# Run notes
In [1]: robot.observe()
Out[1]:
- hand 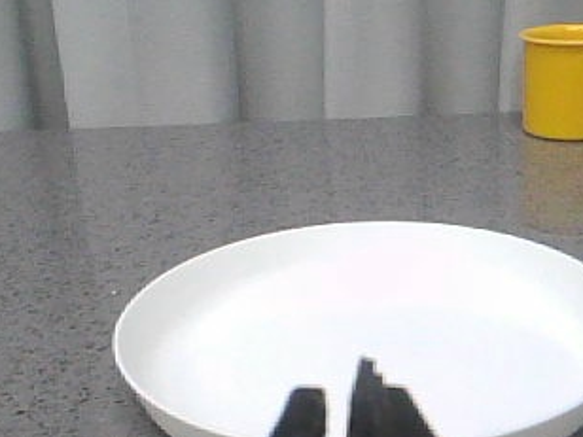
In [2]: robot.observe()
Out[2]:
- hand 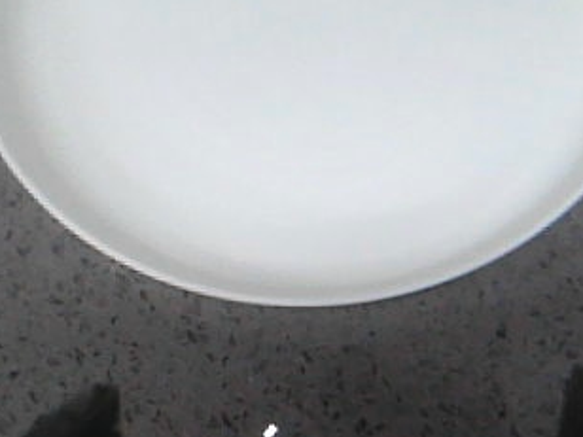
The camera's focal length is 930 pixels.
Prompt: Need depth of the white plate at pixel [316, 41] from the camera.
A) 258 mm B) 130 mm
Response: A

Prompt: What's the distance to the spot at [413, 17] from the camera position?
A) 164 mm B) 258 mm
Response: B

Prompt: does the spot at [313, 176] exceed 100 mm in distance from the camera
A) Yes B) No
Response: A

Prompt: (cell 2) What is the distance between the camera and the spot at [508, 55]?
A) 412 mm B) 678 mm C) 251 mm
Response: C

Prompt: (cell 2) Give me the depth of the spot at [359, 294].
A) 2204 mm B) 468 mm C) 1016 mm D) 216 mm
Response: D

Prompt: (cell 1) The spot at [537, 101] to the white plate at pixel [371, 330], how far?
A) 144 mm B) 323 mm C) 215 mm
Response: B

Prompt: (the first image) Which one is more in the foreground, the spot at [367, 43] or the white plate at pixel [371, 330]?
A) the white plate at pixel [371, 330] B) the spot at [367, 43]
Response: A

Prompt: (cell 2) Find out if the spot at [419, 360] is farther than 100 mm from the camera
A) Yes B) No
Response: A

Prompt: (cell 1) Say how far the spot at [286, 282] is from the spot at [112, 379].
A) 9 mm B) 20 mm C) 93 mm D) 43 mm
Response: C

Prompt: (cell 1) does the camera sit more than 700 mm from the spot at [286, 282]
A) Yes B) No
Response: B

